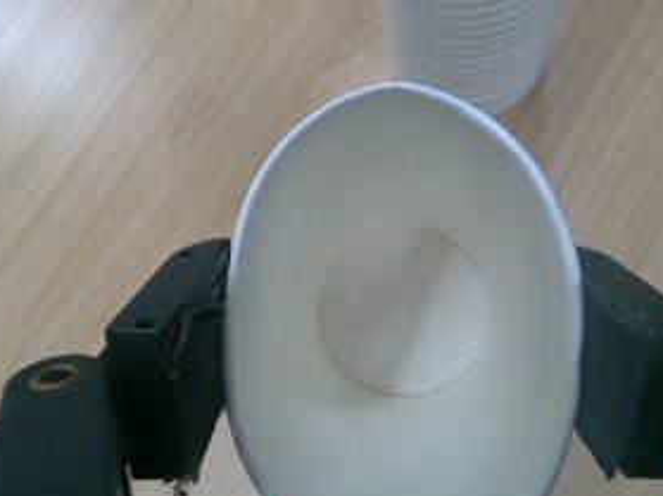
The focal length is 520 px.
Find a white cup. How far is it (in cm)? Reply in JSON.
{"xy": [471, 43], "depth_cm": 19.5}
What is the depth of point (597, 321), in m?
0.085
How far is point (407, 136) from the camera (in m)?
0.101
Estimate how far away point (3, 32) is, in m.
0.316
